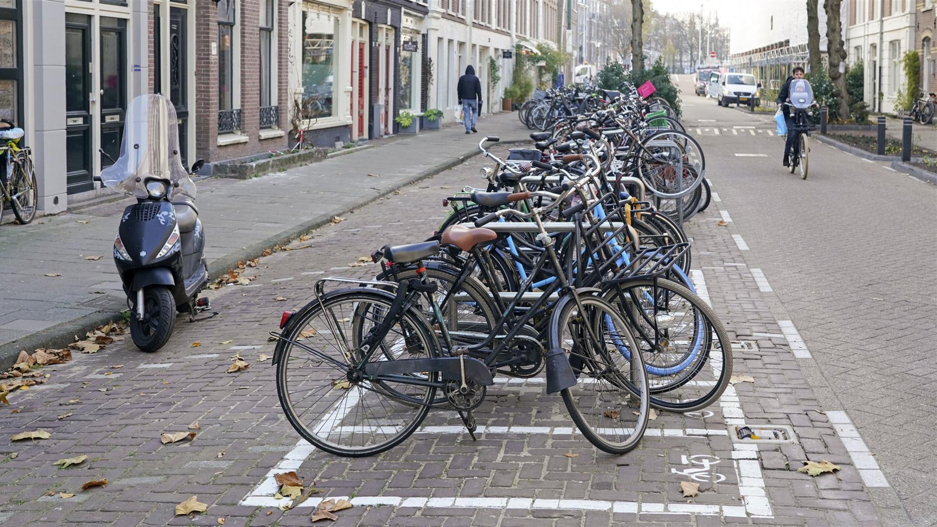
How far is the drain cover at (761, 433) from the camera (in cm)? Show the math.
Edge pixels: (735, 434), (795, 435)
Actual size ≈ 29.2 cm
Apparent size = sqrt((795 - 735)^2 + (435 - 434)^2) = 60 px
Focal length ≈ 1090 px
Distance from the camera = focal length * actual size / apparent size = 1090 * 29.2 / 60 = 530.5 cm
